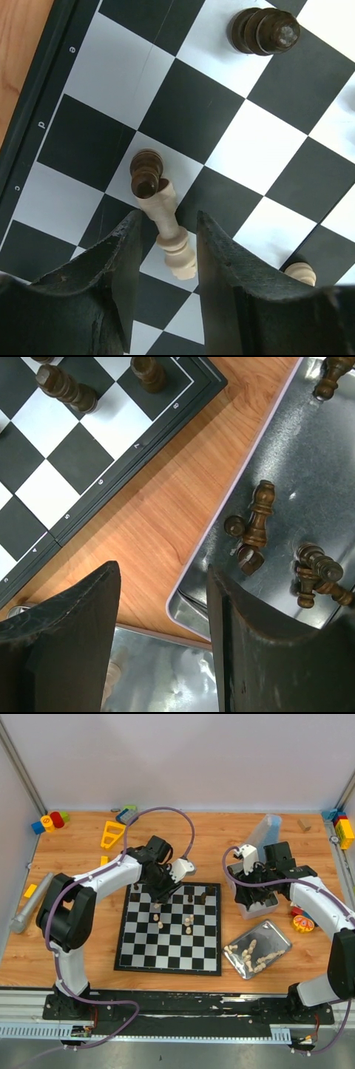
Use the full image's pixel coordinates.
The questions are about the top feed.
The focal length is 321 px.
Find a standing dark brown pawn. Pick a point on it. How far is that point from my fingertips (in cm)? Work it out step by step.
Where the fingertips would meet: at (168, 218), depth ≈ 14.9 cm
Standing dark brown pawn: at (146, 174), depth ≈ 12.9 cm
Forward = object depth − fingertip depth = 12.9 − 14.9 = -2.0 cm
Right of the fingertips ≈ -0.9 cm
Down from the fingertips ≈ -2.0 cm
Total distance = √(forward² + right² + down²) = √((-2.0)² + (-0.9)² + (-2.0)²) = 3.0 cm
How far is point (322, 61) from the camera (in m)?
0.135
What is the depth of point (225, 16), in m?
0.127
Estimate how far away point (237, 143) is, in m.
0.149
